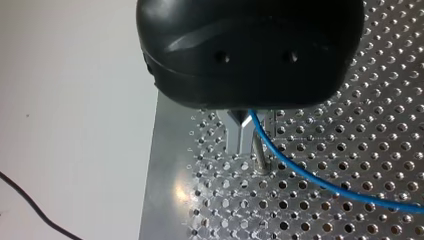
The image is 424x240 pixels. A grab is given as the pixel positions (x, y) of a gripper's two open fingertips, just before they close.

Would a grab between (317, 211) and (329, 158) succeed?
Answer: Yes

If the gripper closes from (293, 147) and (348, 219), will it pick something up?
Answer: Yes

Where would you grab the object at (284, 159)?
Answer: [[323, 200], [333, 172]]

